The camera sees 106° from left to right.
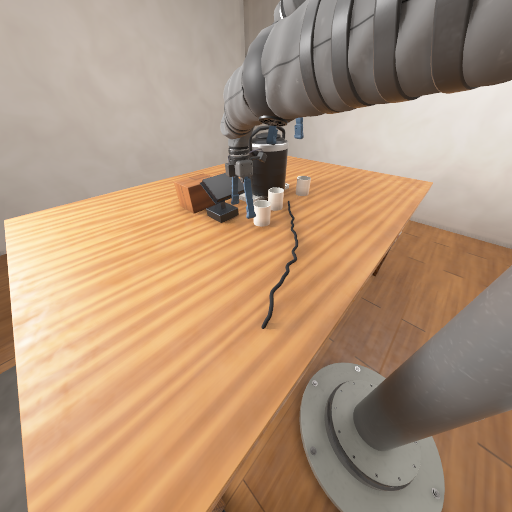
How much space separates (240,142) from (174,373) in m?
0.59

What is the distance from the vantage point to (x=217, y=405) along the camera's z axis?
330mm

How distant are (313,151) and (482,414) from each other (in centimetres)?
293.8

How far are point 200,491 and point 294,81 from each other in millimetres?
504

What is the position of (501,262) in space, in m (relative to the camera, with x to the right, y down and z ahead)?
(2.158, 0.057, 1.699)

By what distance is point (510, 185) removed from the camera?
1.68 meters

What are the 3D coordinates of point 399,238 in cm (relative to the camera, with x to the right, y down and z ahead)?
(148.7, -18.1, 200.3)

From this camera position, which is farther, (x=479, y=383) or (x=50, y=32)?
(x=50, y=32)

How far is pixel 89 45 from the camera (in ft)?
5.61

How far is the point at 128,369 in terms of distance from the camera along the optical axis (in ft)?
1.23

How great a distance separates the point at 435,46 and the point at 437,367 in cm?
54.1

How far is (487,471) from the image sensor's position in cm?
75.8

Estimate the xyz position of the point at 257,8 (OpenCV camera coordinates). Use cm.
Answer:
(1.8, -301.9, 235.8)

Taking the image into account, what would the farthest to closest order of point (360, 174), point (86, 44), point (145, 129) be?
point (145, 129), point (86, 44), point (360, 174)

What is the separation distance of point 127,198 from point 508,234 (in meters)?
3.15

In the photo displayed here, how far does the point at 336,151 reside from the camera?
249.6 centimetres

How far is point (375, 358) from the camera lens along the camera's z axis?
42.91 inches

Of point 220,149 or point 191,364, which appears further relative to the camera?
point 220,149

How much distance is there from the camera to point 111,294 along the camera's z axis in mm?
521

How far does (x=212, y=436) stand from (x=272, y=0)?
3.75 meters

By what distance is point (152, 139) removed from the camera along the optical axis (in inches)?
92.68

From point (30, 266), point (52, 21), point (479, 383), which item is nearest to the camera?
point (479, 383)
